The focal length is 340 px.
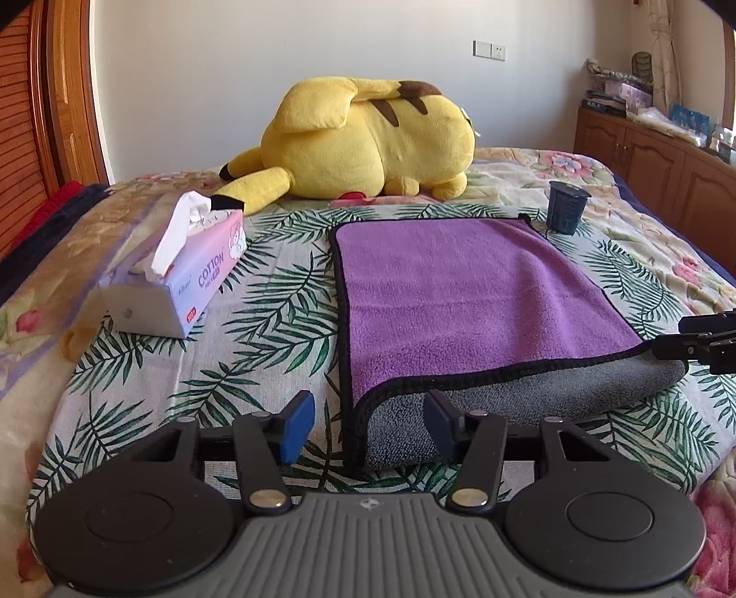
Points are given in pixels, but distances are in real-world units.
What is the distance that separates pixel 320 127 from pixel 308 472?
46.0 centimetres

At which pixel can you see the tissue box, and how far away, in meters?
(184, 281), 0.236 meters

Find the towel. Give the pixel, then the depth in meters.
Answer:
(465,299), 0.284 meters

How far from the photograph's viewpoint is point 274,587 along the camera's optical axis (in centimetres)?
3.7

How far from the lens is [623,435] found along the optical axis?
0.17 m

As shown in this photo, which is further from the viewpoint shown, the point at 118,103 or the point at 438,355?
the point at 118,103

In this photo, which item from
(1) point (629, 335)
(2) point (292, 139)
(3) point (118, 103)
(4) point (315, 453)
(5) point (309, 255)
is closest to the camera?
(4) point (315, 453)

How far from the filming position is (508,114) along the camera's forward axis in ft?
4.43

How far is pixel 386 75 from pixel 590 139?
107.1 centimetres

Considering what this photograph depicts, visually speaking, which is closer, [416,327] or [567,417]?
[567,417]

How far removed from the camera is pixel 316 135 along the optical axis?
463 millimetres

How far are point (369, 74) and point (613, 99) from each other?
118.8 cm

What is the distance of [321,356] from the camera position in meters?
0.23

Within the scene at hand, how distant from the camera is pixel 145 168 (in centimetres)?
126.6

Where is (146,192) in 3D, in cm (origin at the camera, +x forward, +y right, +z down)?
(55.3, -45.7, -25.6)

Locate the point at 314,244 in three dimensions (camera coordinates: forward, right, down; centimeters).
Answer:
(36.7, -6.3, -8.1)

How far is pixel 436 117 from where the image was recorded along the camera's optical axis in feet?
1.64

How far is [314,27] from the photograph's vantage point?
1.02m

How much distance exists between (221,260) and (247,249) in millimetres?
71
